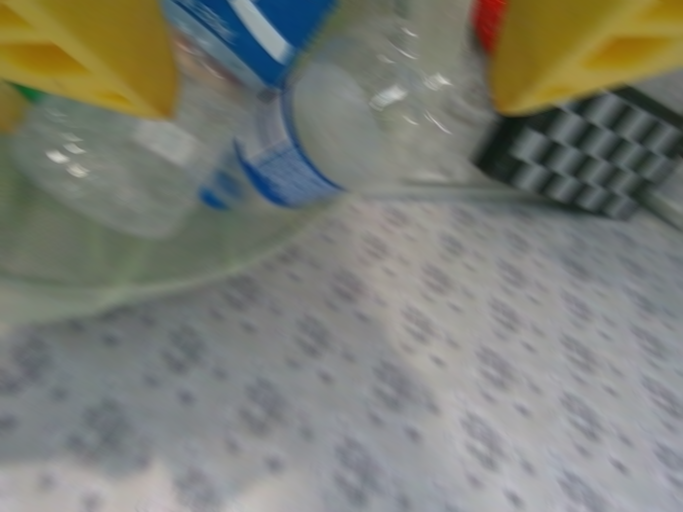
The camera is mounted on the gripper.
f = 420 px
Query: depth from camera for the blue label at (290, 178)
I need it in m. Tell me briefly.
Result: 0.19 m.
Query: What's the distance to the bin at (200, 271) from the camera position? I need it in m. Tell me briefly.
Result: It's roughly 0.24 m from the lens.
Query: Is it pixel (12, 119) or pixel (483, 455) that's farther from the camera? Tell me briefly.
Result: Pixel (483, 455), by depth.
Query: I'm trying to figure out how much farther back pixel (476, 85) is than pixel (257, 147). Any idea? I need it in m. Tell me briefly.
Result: Just about 0.35 m.
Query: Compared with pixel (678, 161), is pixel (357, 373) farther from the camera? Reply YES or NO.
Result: NO.
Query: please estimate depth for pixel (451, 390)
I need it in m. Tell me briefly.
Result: It's 0.39 m away.
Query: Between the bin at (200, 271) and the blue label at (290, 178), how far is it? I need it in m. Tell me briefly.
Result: Approximately 0.09 m.
